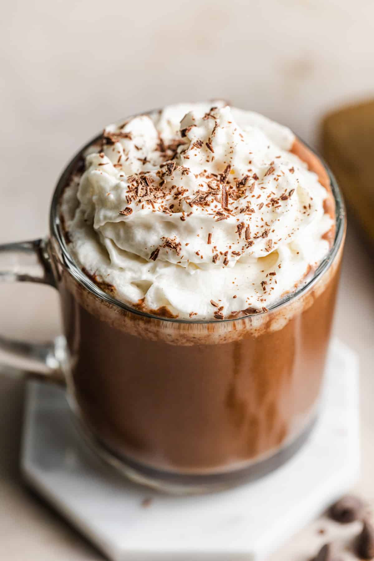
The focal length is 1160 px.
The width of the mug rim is eight centimetres.
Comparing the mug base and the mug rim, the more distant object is the mug base.
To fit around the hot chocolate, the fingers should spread eight centimetres.
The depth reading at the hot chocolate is thirty-two centimetres.
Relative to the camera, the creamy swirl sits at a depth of thirty-two centimetres.
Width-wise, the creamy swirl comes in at eight centimetres.
